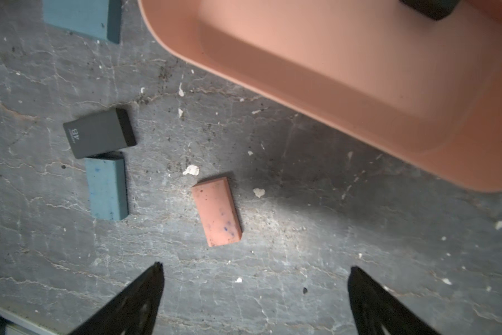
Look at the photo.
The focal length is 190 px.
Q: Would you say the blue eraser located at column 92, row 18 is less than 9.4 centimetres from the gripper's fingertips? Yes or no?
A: No
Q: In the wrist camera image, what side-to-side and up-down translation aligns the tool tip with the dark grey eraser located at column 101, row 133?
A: Left: 11.2 centimetres / up: 4.9 centimetres
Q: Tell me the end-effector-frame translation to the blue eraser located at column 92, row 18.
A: Left: 10.6 centimetres / up: 11.4 centimetres / forward: 8.1 centimetres
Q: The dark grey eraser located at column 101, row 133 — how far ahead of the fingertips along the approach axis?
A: Approx. 6.5 centimetres
